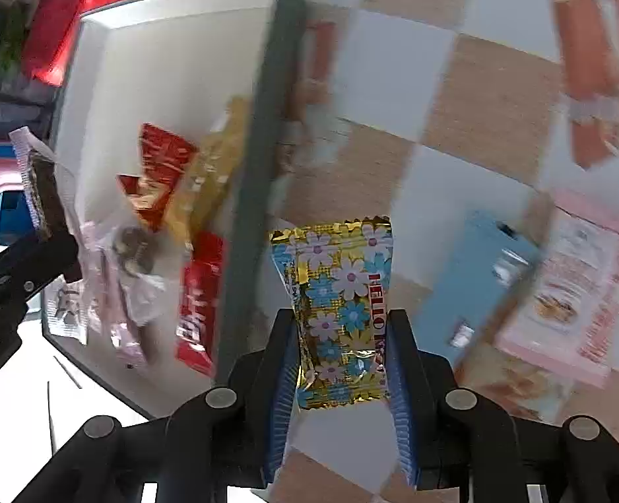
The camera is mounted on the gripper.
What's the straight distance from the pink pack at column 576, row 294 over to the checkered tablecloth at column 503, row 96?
10.4 cm
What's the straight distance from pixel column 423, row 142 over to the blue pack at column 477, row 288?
7.9 cm
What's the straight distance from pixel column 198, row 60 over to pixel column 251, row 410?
24.8 cm
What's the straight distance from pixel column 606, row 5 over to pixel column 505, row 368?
20.4 cm
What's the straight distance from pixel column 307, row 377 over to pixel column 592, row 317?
12.7 cm
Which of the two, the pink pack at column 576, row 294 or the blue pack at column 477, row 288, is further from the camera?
The blue pack
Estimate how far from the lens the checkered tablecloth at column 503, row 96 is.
17.8 cm
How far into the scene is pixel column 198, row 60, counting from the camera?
25.4 cm
